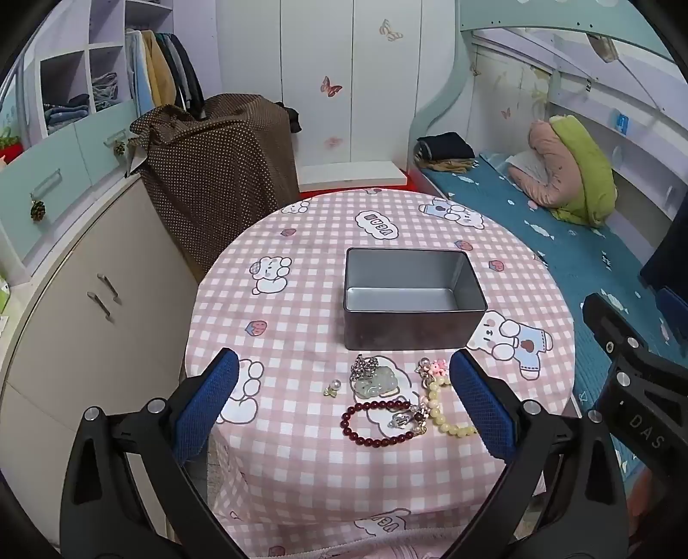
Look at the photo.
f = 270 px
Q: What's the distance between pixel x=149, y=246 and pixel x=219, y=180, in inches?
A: 14 in
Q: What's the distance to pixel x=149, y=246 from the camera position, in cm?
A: 77 cm
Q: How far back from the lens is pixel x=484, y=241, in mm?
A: 426 mm
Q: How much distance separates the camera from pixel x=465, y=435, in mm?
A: 203 mm
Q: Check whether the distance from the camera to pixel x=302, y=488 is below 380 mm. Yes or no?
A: Yes
